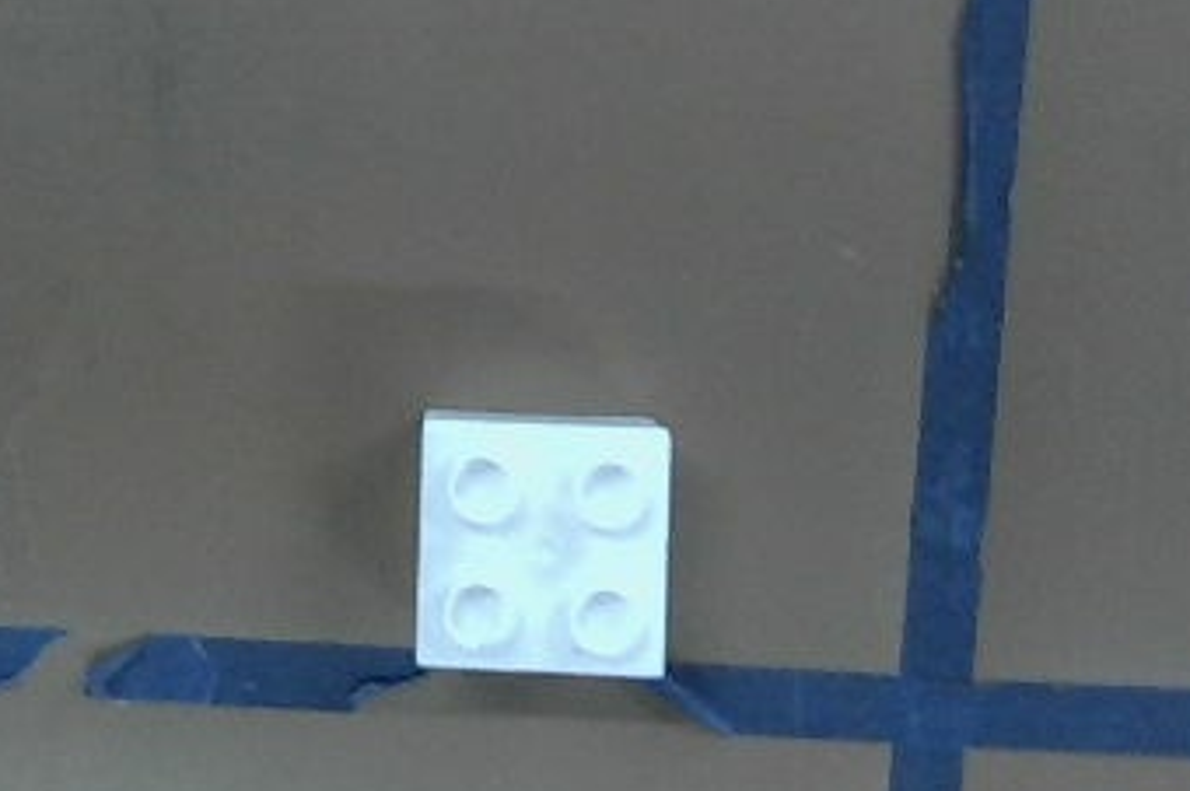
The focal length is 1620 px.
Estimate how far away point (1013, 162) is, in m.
0.217
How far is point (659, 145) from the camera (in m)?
0.219
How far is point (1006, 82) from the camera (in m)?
0.215
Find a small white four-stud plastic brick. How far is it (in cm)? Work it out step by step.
Position in the image: (544, 516)
Edge pixels: (538, 669), (547, 417)
Apparent size = √((547 − 538)² + (669 − 417)²) = 252 px
Actual size ≈ 3.2 cm
Distance = focal length × actual size / apparent size = 1620 × 3.2 / 252 = 20.6 cm
